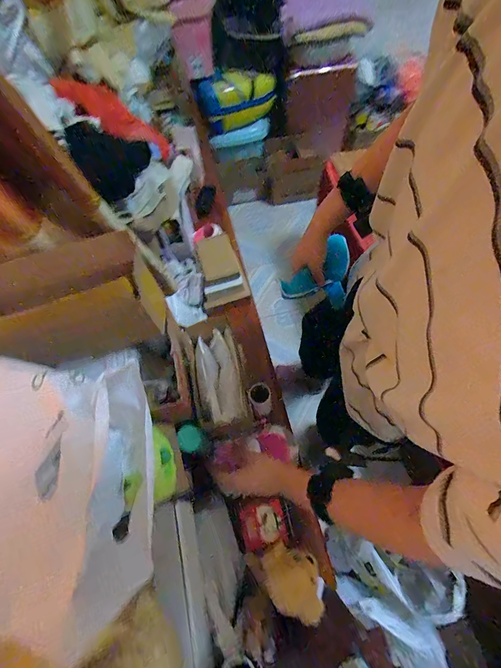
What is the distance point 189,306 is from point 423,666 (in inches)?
42.52

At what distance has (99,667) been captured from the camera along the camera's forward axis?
300mm

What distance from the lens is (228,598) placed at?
19.82 inches

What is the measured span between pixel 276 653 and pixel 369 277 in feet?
1.777

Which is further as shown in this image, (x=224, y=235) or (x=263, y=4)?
(x=224, y=235)

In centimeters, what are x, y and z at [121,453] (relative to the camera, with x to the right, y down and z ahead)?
(-15.8, 14.5, 39.0)

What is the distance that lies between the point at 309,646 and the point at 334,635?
0.129 ft

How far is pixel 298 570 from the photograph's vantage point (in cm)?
55.1

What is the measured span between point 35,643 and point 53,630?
0.048 ft

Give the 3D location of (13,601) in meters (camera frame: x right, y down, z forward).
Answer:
(-0.227, 0.256, 0.306)

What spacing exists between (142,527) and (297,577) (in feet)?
1.067

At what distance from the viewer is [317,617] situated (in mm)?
493

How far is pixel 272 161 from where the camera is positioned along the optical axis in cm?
63.3

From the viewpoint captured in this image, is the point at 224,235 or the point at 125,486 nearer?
the point at 125,486

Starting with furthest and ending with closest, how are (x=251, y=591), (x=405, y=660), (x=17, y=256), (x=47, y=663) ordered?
1. (x=405, y=660)
2. (x=251, y=591)
3. (x=17, y=256)
4. (x=47, y=663)

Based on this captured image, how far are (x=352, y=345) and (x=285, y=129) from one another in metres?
0.403

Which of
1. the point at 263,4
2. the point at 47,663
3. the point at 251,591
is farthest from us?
the point at 251,591

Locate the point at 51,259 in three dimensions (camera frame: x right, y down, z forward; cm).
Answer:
(-29.5, -11.1, 47.3)

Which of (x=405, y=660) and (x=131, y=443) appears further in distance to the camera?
(x=405, y=660)

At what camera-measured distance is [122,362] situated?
489mm

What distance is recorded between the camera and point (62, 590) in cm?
32.4

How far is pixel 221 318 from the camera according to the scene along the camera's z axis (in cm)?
83.8

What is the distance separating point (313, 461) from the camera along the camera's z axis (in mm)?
681
